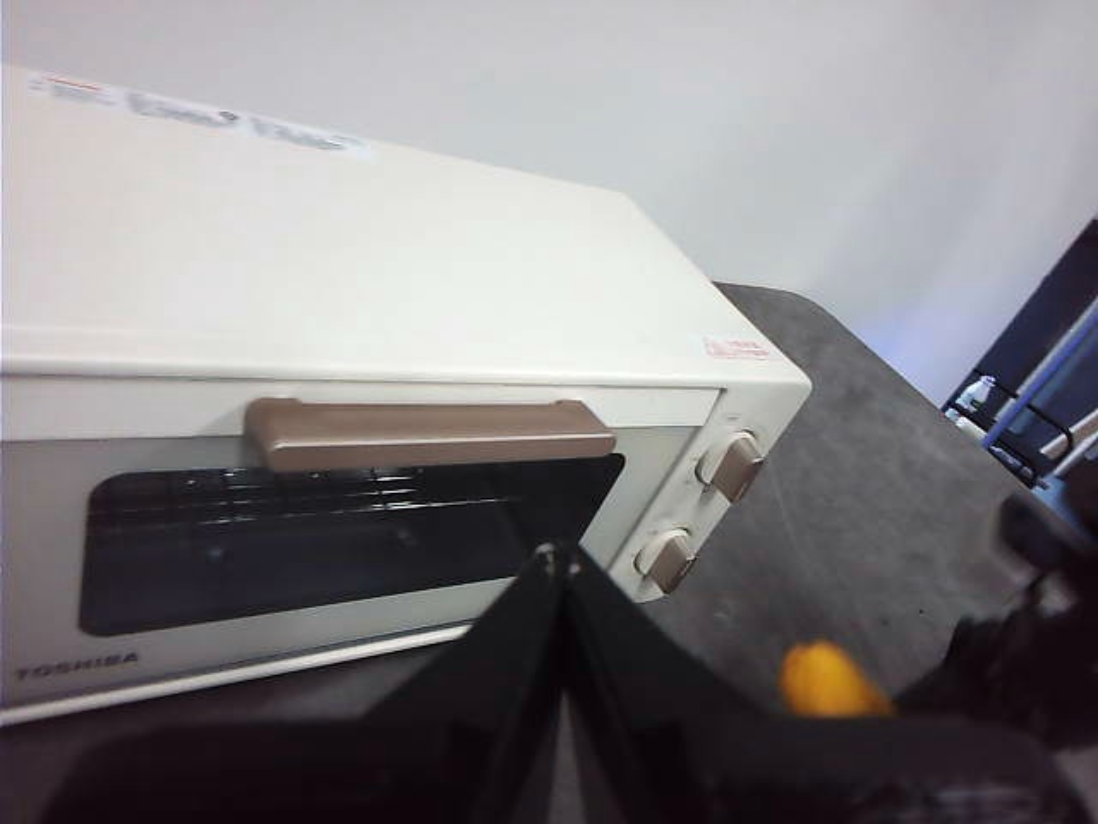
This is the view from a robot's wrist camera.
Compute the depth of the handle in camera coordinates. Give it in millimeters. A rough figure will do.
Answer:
235
